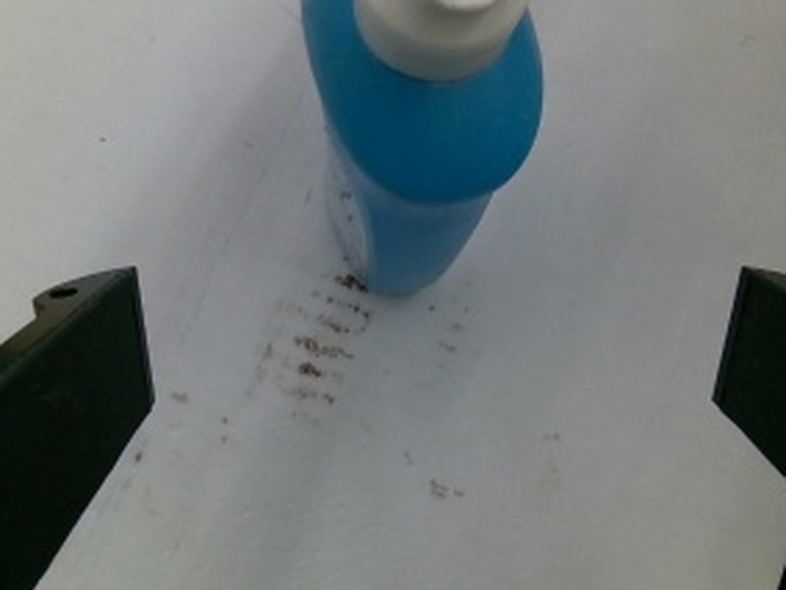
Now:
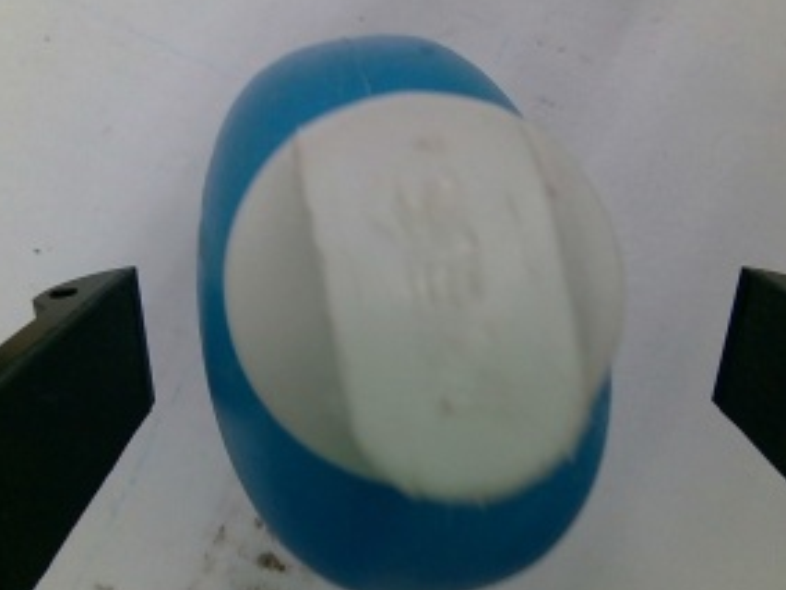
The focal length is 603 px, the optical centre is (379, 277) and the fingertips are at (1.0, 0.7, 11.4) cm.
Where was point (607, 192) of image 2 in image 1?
[561, 77]
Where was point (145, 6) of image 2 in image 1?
out of view
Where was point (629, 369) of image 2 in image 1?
[580, 213]
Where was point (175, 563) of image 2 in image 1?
[234, 374]
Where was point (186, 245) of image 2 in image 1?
[224, 129]
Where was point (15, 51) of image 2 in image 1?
out of view
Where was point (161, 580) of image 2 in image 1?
[224, 387]
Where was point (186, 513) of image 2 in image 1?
[240, 337]
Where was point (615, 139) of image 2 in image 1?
[566, 35]
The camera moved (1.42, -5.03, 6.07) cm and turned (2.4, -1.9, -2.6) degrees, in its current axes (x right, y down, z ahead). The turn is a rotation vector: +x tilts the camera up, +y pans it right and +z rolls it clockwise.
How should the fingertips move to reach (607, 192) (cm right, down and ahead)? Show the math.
In image 1: (561, 77)
Lens distortion: small
Without the rotation = (561, 77) rotated by (-2.4, 1.9, 2.6) degrees = (589, 112)
Parallax in y = 112 - 192 = -80 px
Pixels from centre = 112 - 277 = -165 px
Depth = (focal length * move down - pixels from centre * move ahead) / parallax = (603 * (-5.03) - (-165) * 6.07) / (-80) = (-3033.09 - (-1001.55)) / (-80) = -2031.54 / (-80) = 25.4 cm
Right of the camera = (x - centre x) * depth / focal length = (607 - 379) * 25.4 / 603 = 9.6 cm
Down from the camera = (y - centre y) * depth / focal length = (192 - 277) * 25.4 / 603 = -3.6 cm
From the fingertips = (right, down, depth) - fingertips = (9.6, -3.6, 25.4) - (1.0, 0.7, 11.4) = (8.6, -4.3, 14.0) cm
Would closing now pinch that exact spot? no
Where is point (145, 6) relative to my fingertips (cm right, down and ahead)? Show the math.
In image 1: out of view, so can't triangulate
Estimated depth: about 25.9 cm
Right of the camera: about -10.2 cm
Down from the camera: about -11.7 cm
From the fingertips = (right, down, depth) - fingertips = (-10.2, -11.7, 25.9) - (1.0, 0.7, 11.4) = (-11.2, -12.4, 14.5) cm
Would closing now pinch that exact spot? no
